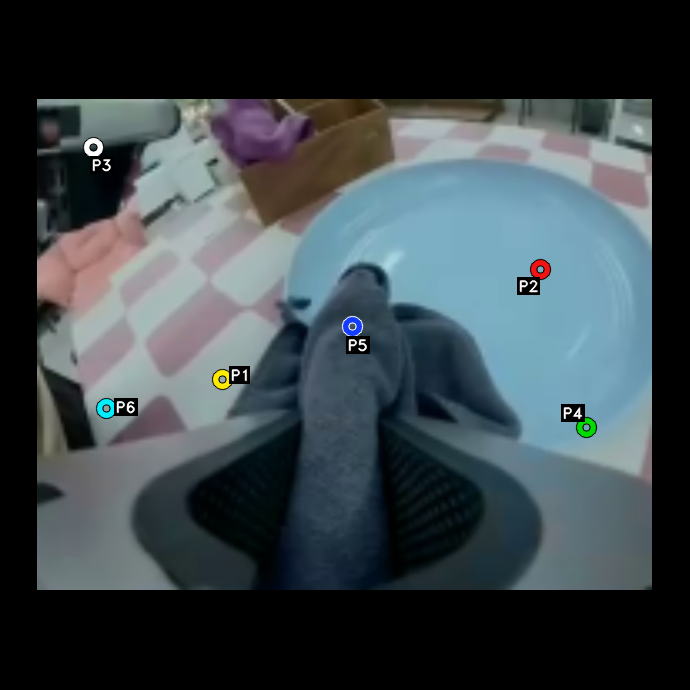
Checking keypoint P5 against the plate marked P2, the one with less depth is keypoint P5.
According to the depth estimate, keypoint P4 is 0.127 m from the camera.
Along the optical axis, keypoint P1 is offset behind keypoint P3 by 0.090 m.
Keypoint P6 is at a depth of 0.211 m.
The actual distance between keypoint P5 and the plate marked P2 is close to 0.169 m.
